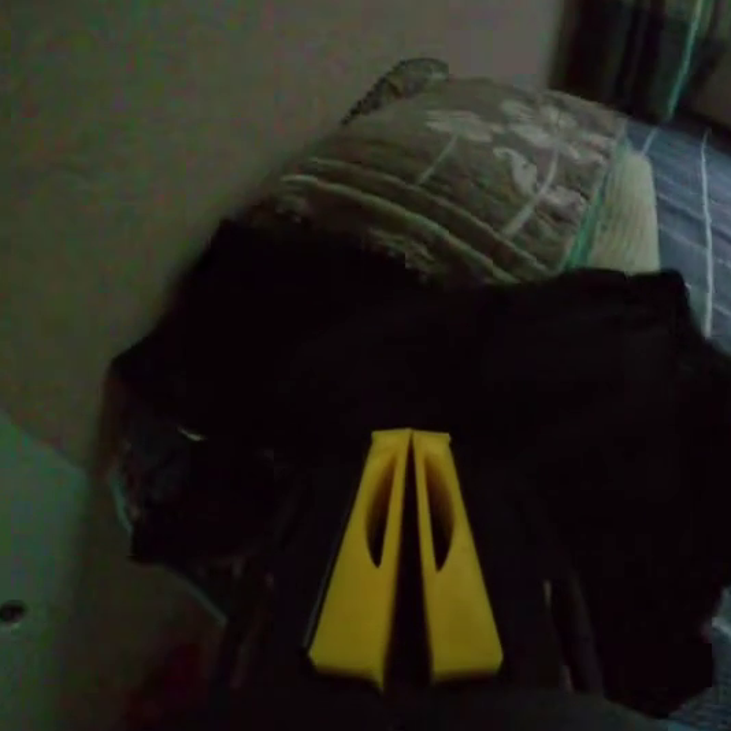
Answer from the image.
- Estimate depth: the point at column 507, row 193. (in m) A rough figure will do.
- 0.65 m.
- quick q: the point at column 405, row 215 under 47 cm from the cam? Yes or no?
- No.
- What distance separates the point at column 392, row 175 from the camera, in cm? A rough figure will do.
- 65 cm.
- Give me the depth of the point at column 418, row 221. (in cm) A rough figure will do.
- 63 cm.
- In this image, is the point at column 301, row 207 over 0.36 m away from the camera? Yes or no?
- Yes.
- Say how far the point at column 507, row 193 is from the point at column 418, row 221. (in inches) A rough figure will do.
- 7 in.
